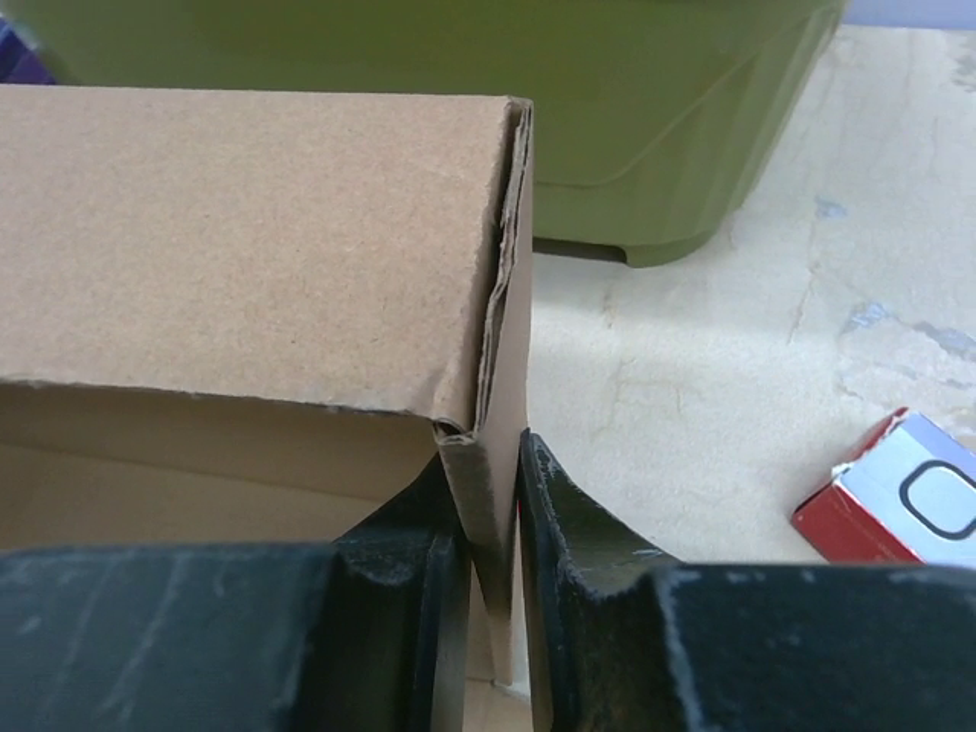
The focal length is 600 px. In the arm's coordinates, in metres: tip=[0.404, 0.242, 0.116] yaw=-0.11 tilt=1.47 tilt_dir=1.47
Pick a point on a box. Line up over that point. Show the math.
Box: at (895, 504)
Going straight down, the gripper lands at: (494, 447)
Gap right in the picture ≈ 0.127 m
Gap up in the picture ≈ 0.006 m (measured in the arm's xy plane; from this camera angle, the point appears below the landing spot)
Picture right, in the arm's axes = (cos(yaw), sin(yaw)) = (cos(-0.11), sin(-0.11)) = (0.994, -0.110)
Picture up, in the arm's axes = (-sin(yaw), cos(yaw)) = (0.110, 0.994)
Move = gap right * picture right + gap up * picture up = 0.127 * (0.994, -0.110) + 0.006 * (0.110, 0.994) = (0.127, -0.008) m
Goal = tip + move = (0.404, 0.242) + (0.127, -0.008) = (0.531, 0.234) m
Distance to move = sqrt(0.127^2 + (-0.008)^2) = 0.127 m
Already lined up (within 0.02 m)? 0.127 >= 0.02, so no
